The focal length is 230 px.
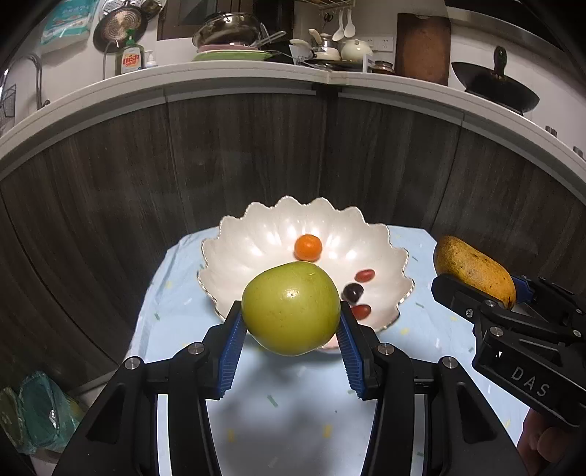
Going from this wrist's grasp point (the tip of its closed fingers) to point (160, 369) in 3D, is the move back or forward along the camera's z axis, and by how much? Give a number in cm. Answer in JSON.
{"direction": "back", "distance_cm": 6.4}

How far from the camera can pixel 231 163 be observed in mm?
474

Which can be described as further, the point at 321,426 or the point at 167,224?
the point at 167,224

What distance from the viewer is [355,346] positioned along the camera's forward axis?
0.081 m

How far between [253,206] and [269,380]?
0.268 meters

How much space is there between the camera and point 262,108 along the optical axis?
1.455 ft

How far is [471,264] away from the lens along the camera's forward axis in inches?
4.15

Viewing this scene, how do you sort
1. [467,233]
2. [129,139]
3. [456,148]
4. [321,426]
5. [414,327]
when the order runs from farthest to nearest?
[467,233]
[456,148]
[129,139]
[414,327]
[321,426]

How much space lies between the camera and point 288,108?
1.601 feet

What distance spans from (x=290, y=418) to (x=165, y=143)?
0.476m

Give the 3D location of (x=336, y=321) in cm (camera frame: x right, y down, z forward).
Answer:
(2.1, 3.3, 9.8)

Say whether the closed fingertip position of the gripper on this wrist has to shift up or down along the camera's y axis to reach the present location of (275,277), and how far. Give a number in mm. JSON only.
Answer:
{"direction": "up", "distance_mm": 23}

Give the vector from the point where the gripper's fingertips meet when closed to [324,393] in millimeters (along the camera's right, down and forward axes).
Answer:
(37, 121, 76)

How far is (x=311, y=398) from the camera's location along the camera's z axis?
20.1 cm

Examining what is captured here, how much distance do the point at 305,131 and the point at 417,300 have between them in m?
0.505

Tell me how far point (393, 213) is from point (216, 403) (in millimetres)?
567

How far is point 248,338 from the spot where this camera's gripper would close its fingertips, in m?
0.155

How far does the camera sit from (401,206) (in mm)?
520

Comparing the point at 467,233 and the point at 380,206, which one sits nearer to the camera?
the point at 467,233

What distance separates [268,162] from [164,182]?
0.264m

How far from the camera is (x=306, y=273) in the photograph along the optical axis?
9.8 cm

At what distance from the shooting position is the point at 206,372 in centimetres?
6.7

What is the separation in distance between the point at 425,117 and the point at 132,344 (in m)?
0.669

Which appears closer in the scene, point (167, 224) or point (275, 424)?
point (275, 424)

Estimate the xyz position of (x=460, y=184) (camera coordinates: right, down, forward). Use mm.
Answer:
(373, -141, 373)

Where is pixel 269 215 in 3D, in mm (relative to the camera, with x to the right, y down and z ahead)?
(-36, -58, 381)

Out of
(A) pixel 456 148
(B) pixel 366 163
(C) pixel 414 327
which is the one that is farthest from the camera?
(B) pixel 366 163
